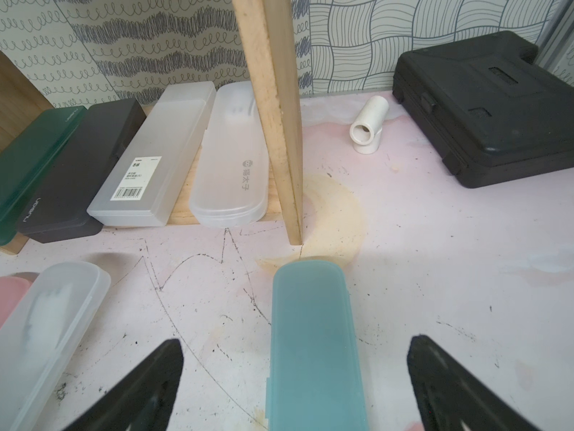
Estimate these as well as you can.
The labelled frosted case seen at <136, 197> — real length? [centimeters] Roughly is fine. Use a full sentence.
In the real world, the longest dimension of the labelled frosted case seen at <136, 197> is about 21 cm.
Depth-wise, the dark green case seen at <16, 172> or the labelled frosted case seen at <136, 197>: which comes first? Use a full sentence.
Between the dark green case seen at <16, 172> and the labelled frosted case seen at <136, 197>, the one more in the foreground is the labelled frosted case.
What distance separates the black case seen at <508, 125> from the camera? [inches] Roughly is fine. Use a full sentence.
The z-distance from the camera to the black case seen at <508, 125> is 11 in.
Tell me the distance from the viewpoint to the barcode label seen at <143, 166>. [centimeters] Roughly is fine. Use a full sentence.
In this image, the depth of the barcode label seen at <143, 166> is roughly 26 cm.
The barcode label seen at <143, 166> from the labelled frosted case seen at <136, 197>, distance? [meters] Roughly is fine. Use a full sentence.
The estimated distance from the labelled frosted case seen at <136, 197> to the barcode label seen at <143, 166> is 0.04 m.
